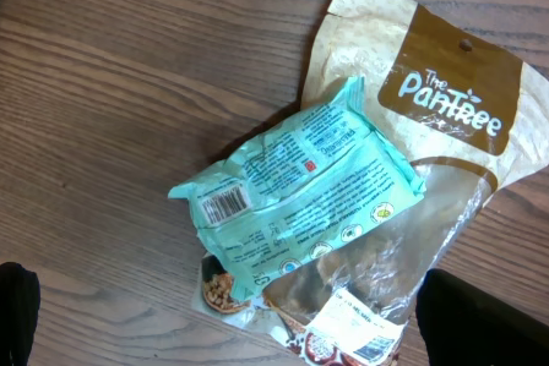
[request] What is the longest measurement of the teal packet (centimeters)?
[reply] 11.3 centimeters.
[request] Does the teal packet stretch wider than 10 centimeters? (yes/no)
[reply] No.
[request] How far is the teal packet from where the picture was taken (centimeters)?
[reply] 21.4 centimeters.
